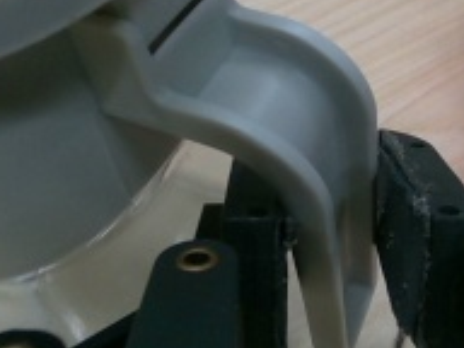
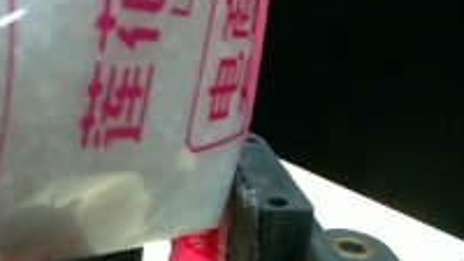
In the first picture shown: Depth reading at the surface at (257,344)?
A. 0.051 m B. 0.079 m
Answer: B.
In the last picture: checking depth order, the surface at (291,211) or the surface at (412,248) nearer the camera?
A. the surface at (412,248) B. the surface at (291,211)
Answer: B.
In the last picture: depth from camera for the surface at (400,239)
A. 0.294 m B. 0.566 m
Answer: A.
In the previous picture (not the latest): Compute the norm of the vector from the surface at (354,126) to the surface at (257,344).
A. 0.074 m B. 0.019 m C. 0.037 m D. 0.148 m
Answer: C.
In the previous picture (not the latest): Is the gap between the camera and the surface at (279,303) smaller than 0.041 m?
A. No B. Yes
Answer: A.
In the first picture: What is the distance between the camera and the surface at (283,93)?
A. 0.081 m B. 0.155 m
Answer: A.
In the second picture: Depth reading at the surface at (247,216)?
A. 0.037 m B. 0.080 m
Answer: B.
